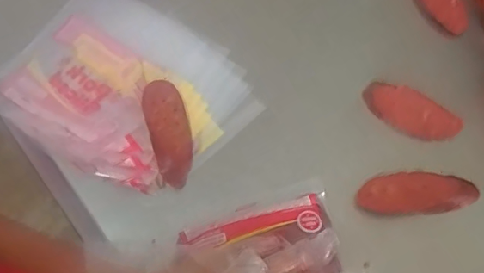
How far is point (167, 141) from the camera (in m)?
0.451
